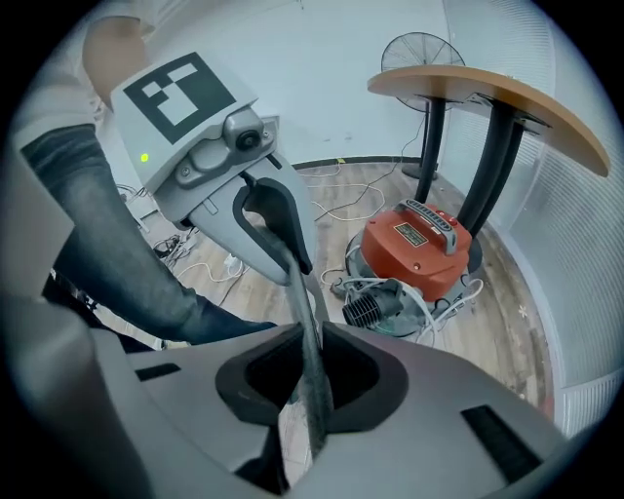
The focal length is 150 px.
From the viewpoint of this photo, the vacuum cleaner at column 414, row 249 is 22 cm away.
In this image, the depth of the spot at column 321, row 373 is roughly 9 cm.
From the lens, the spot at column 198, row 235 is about 113 cm away.
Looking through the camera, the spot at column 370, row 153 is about 157 cm away.
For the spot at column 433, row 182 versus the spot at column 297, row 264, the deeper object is the spot at column 433, row 182.
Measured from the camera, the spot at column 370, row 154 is 158 cm away.
